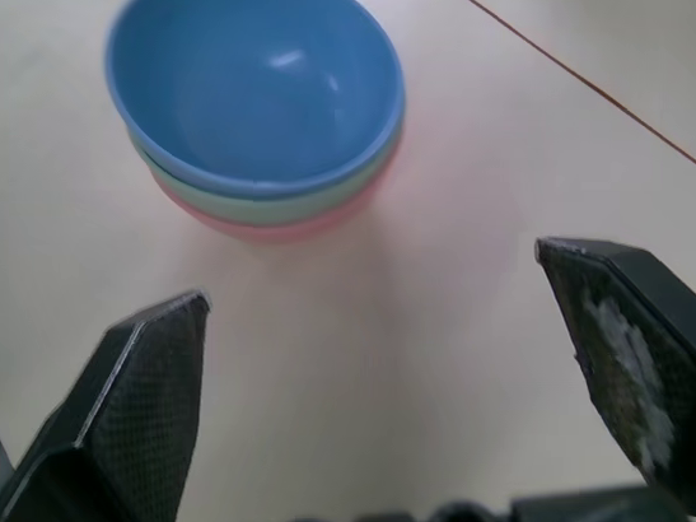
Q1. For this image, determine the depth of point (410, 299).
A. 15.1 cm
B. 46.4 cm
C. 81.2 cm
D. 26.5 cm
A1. D. 26.5 cm

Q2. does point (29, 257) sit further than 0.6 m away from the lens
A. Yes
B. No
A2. B. No

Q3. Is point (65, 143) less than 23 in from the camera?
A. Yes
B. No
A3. A. Yes

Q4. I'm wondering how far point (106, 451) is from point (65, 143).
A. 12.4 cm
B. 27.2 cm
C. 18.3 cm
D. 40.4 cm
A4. B. 27.2 cm

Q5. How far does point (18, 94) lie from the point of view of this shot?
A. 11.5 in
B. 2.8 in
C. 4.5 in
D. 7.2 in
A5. A. 11.5 in

